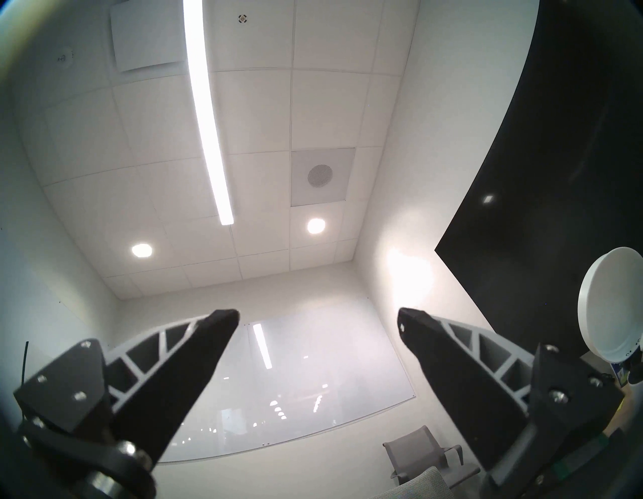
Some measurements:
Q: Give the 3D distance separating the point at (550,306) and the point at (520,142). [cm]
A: Approximately 71.7 centimetres.
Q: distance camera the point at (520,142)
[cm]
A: Approximately 91.2 centimetres.
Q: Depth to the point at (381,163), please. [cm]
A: Approximately 232.0 centimetres.
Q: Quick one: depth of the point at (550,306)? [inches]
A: Approximately 35.1 inches.
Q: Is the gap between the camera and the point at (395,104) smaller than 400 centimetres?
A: Yes.
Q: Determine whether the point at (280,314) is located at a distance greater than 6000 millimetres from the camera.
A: No.
